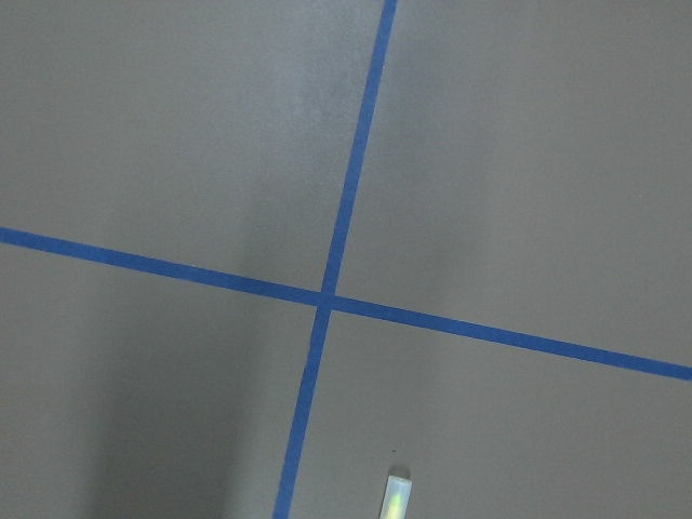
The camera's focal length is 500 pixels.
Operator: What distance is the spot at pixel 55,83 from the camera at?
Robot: 35.0 centimeters
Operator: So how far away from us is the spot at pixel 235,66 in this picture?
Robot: 36.6 centimeters
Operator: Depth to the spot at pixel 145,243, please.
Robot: 34.1 centimeters
